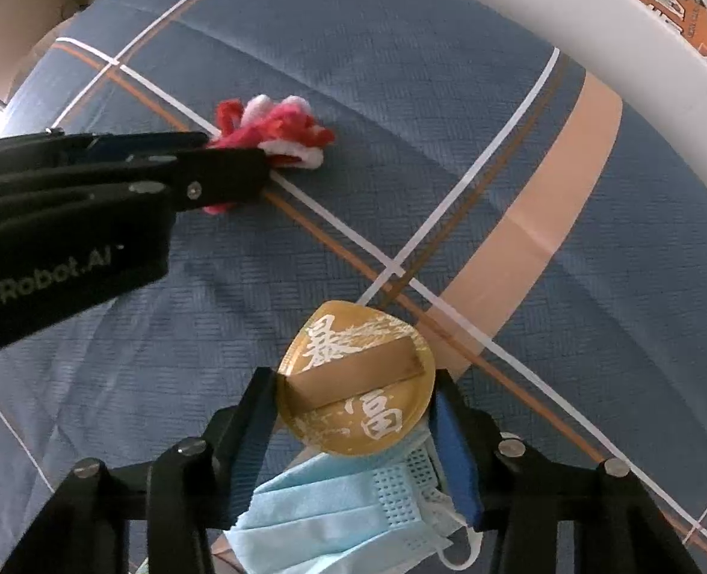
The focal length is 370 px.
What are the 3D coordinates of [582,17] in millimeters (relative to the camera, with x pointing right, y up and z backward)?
(137, 158, -143)

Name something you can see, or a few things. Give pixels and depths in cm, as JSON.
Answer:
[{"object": "light blue face mask", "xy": [341, 529], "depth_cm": 10.6}]

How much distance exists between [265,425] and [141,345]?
0.249 ft

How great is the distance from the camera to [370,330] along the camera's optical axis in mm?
120

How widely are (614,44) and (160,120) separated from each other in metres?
0.26

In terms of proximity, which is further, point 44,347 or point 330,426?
point 44,347

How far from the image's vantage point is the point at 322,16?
15.4cm

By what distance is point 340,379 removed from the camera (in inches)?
4.46

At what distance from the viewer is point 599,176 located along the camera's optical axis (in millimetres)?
137

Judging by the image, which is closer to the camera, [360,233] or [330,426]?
[330,426]

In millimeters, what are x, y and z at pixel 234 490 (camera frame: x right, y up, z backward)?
(-27, -46, -72)

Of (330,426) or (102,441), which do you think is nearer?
(330,426)

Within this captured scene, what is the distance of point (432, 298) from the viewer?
0.13 metres

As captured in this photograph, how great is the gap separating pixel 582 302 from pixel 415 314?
0.07m

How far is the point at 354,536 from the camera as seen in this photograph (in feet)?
0.35

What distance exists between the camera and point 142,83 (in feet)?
0.50

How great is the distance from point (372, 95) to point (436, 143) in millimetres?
36

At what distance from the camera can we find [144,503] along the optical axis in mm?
63
